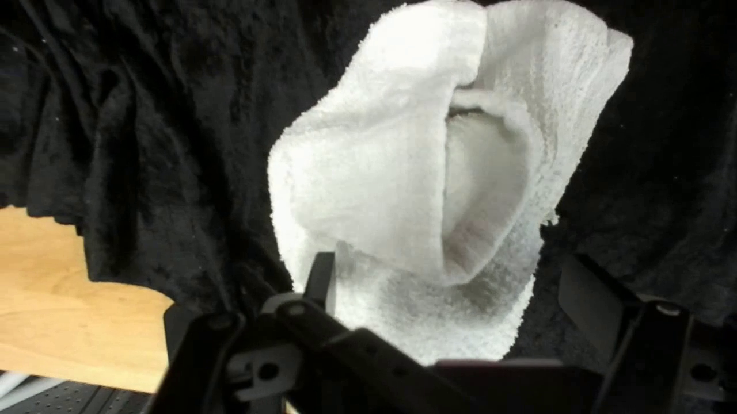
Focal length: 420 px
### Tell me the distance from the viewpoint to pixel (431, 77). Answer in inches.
6.2 inches.

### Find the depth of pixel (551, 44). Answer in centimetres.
17.4 centimetres.

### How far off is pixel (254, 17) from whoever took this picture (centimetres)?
20.0 centimetres.

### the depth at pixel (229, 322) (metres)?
0.107 metres.

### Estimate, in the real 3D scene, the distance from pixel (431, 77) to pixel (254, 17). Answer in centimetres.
9.7 centimetres.

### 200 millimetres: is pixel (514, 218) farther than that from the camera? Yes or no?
No.

